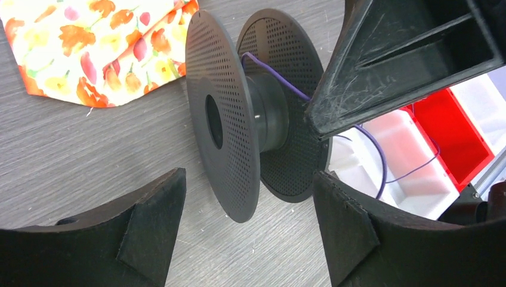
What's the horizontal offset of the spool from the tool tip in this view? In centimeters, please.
left 0.5

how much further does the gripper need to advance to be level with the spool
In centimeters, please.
5.2

